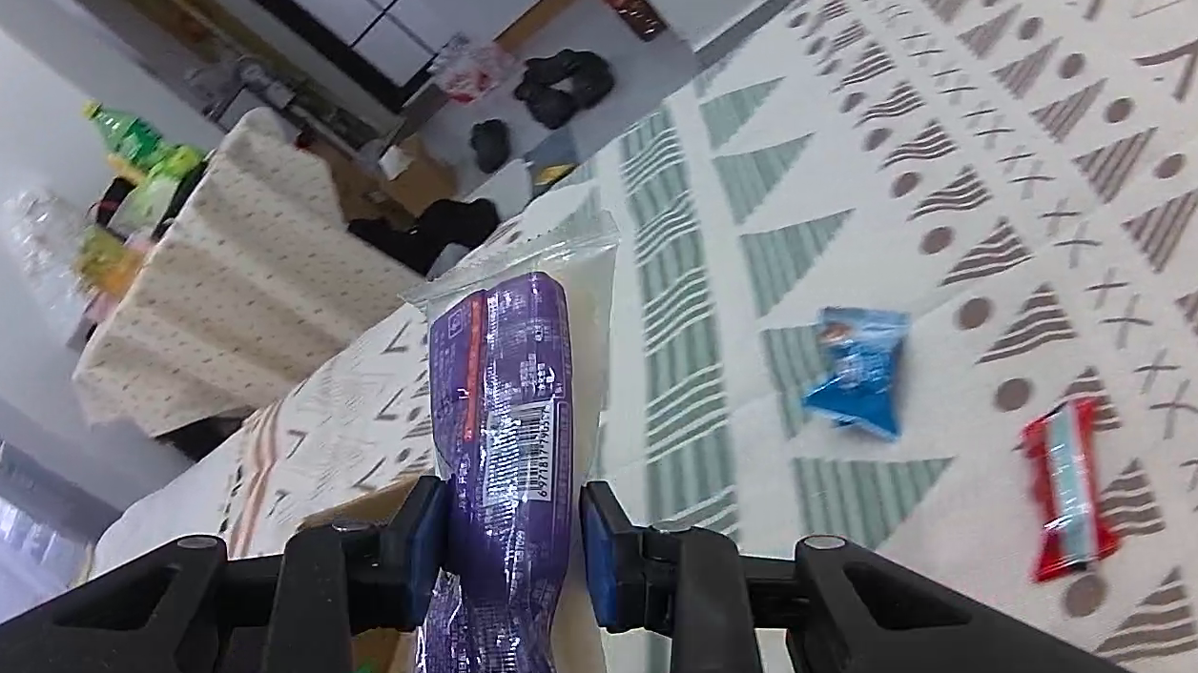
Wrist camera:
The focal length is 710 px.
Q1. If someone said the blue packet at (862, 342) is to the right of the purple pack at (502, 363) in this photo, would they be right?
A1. yes

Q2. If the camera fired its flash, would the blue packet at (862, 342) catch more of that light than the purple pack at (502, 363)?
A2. no

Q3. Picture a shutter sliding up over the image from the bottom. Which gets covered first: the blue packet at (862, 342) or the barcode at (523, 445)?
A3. the barcode

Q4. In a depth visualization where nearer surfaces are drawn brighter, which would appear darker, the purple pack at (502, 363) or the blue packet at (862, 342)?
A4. the blue packet

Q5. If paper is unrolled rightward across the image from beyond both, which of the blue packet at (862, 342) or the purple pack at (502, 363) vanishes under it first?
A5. the purple pack

